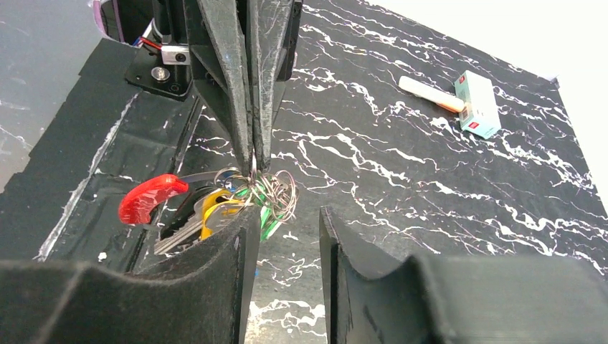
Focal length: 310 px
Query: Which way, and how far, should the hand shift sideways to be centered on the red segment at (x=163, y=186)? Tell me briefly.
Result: Roughly 2.5 inches to the left.
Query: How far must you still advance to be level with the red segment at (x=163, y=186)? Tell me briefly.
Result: 0.6 inches in the pointing direction.
